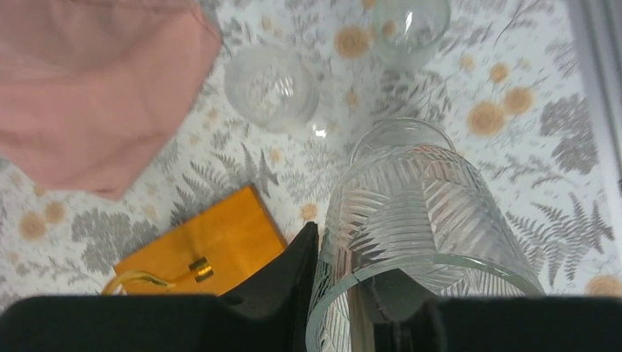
[INFO] the point at 86,162 distance to camera: 47.7cm.
[INFO] distance from camera to the point at 203,109: 48.8cm.
[INFO] the point at 425,196-to-point at 53,254 depth gap: 41.2cm.
[INFO] the point at 274,227 distance to camera: 46.0cm.
[INFO] camera range to the point at 395,57: 43.4cm.
[INFO] the point at 276,175 z distance from camera: 47.2cm.
